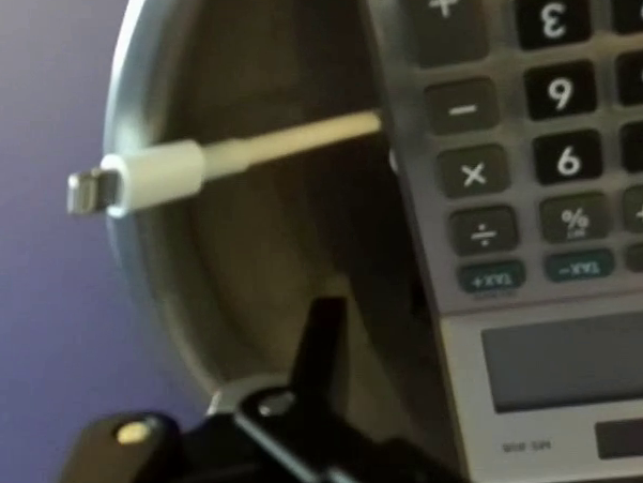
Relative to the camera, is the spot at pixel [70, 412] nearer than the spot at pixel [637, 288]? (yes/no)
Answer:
no
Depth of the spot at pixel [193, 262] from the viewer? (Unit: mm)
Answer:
170 mm
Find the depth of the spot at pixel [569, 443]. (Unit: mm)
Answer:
185 mm
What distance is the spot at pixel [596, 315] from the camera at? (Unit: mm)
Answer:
169 mm
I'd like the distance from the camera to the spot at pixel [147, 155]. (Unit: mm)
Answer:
140 mm
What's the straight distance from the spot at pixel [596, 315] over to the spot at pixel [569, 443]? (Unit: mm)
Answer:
36 mm
